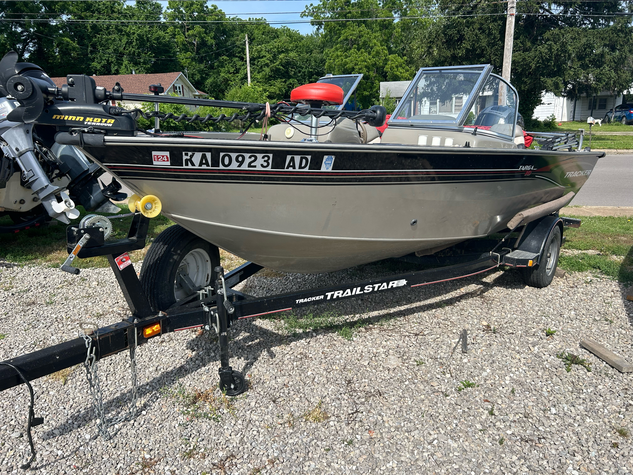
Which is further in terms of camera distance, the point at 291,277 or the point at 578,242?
the point at 578,242

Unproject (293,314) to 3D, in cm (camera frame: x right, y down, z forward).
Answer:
(-22, 73, 433)

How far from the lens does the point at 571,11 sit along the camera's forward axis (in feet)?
77.9

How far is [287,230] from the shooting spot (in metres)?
3.35

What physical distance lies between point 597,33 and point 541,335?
2511 centimetres

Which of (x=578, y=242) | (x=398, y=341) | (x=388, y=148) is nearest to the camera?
(x=388, y=148)

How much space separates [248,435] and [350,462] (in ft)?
2.10

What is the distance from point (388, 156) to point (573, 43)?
24.2 metres

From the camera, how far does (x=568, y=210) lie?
8617 mm

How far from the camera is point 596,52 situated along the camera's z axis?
22.8 m

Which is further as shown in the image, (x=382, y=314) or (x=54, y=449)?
(x=382, y=314)

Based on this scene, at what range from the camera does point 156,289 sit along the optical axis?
3.38m

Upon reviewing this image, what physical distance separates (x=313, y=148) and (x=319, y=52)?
5482 centimetres

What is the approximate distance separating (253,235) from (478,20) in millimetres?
24410

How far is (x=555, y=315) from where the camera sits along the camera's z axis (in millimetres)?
4328

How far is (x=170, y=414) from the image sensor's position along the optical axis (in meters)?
2.93

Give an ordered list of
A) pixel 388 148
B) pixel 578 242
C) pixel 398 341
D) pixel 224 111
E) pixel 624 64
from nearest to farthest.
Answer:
pixel 388 148, pixel 398 341, pixel 578 242, pixel 224 111, pixel 624 64

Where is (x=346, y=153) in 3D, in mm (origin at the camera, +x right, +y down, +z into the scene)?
(204, -581, 3148)

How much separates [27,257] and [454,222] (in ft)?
17.6

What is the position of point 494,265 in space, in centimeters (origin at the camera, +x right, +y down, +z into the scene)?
(179, 28, 459)

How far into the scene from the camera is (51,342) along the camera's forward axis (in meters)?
3.87

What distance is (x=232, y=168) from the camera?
2.94 metres

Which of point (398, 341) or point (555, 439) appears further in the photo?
point (398, 341)
